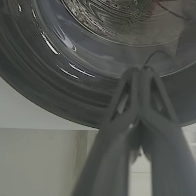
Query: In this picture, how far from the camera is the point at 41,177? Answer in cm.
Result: 132.8 cm.
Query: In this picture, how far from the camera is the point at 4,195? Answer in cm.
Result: 105.9 cm.
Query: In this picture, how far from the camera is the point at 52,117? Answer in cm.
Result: 61.3 cm.
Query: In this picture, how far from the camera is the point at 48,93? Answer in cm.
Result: 50.3 cm.
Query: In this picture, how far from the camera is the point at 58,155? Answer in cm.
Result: 149.3 cm.
